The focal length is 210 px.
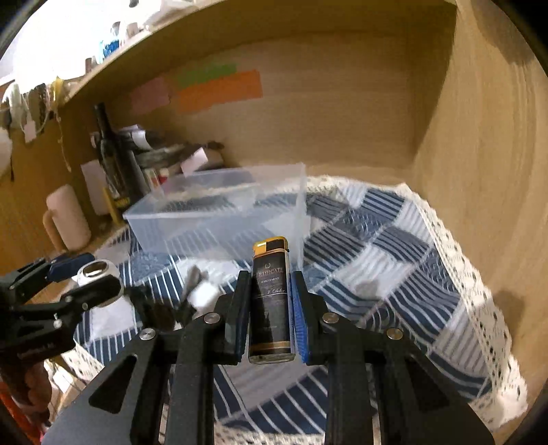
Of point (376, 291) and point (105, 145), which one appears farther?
point (105, 145)

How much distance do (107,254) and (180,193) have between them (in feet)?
0.64

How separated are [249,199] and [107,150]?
331mm

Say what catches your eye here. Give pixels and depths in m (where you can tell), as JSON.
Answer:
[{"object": "lighter", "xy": [271, 301], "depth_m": 0.103}, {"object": "clear plastic box", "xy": [219, 212]}]

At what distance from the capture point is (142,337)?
63 millimetres

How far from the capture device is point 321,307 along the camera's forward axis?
8.8 cm

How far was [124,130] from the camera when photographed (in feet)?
1.16

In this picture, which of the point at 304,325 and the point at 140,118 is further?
the point at 140,118

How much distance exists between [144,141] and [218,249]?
0.31 m

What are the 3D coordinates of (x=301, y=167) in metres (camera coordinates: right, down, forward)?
(0.052, -0.097, 0.327)

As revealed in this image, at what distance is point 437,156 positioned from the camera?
0.800ft

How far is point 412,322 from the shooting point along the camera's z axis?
0.15 m

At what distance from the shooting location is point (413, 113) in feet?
0.99

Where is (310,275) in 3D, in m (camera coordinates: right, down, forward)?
(0.048, 0.054, 0.233)

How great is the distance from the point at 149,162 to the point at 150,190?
77 mm

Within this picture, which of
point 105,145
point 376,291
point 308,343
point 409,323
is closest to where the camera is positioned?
point 308,343

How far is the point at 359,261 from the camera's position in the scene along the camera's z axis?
23.7cm

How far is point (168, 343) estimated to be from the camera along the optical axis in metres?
0.07
